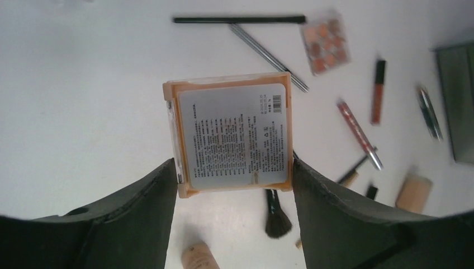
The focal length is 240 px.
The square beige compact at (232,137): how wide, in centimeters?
6.4 centimeters
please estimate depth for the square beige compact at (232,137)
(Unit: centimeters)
12.6 centimeters
